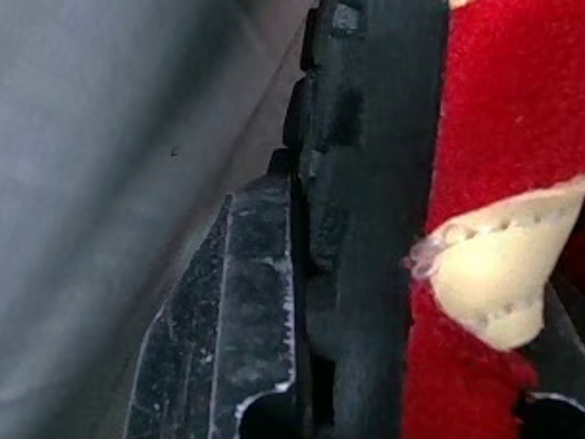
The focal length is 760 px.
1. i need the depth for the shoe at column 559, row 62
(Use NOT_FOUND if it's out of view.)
57 millimeters.
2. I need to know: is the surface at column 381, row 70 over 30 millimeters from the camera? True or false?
True.
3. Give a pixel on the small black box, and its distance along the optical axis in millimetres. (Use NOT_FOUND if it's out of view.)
NOT_FOUND
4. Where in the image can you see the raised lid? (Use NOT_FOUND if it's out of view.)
NOT_FOUND
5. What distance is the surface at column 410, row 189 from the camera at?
65 millimeters.
